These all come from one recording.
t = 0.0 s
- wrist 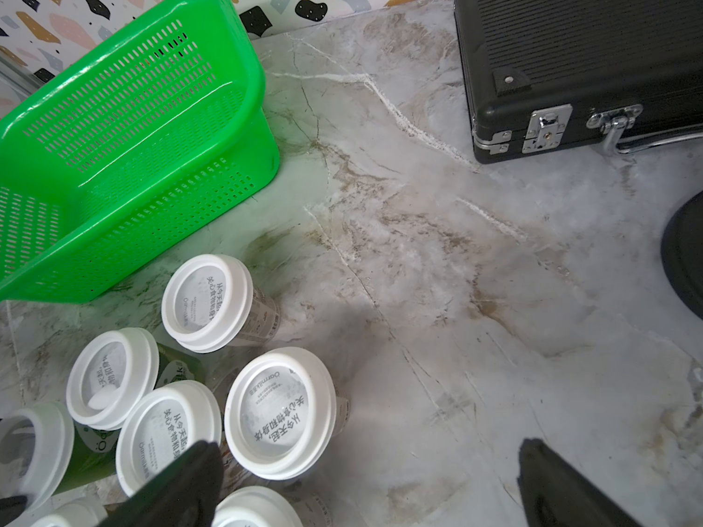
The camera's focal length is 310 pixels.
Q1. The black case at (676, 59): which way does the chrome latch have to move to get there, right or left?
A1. Right

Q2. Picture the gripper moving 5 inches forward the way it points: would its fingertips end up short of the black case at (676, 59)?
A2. Yes

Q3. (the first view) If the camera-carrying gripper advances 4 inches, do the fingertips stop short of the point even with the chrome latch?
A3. Yes

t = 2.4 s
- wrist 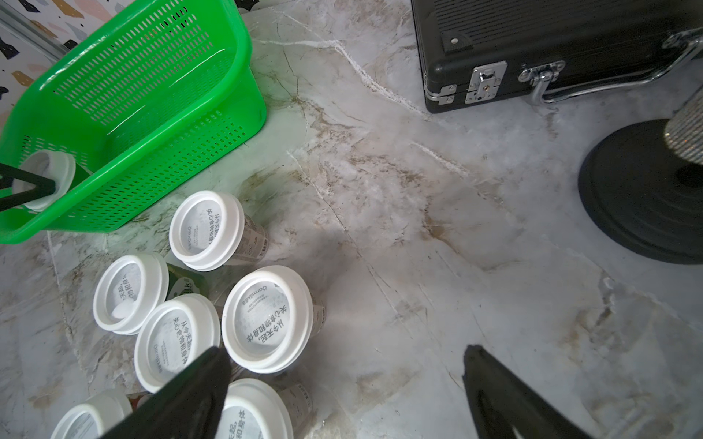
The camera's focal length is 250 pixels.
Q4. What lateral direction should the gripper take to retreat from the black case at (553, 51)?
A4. Left

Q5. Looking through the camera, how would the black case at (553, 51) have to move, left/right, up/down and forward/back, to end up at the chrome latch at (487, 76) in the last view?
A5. 1.8 inches left, 0.4 inches down and 0.7 inches forward

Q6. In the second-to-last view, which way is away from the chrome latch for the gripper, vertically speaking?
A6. Down

